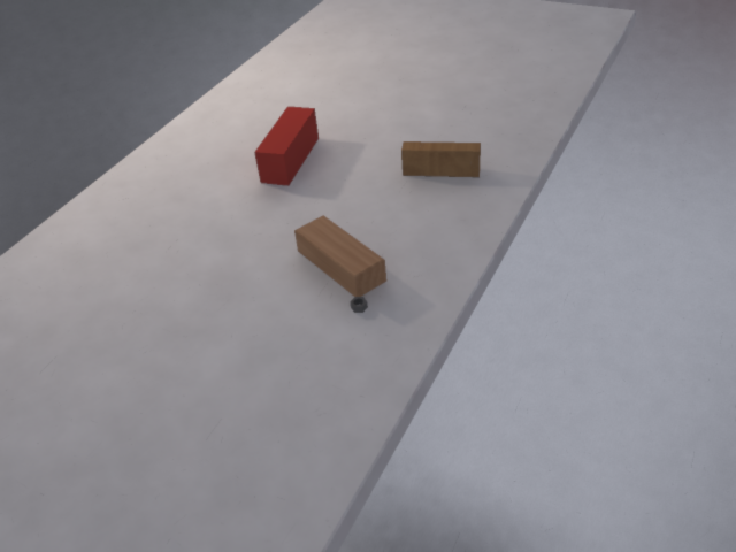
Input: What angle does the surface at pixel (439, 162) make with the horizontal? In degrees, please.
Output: 90
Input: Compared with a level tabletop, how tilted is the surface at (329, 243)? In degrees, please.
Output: 0
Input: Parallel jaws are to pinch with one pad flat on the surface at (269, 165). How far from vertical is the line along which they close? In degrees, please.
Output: 90
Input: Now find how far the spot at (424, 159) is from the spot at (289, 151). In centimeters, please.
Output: 17
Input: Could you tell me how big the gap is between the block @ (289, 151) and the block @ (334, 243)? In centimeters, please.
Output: 12
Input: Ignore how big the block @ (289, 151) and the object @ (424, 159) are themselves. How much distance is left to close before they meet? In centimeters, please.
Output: 14
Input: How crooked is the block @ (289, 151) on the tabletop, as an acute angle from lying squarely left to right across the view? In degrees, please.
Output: 73
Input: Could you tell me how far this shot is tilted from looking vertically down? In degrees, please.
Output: 49
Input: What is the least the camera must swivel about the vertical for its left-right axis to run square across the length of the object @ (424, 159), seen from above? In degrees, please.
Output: 77
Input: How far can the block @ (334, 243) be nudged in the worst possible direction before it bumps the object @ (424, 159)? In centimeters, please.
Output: 15
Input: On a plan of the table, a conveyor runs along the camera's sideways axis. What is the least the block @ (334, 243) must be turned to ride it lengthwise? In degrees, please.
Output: 51
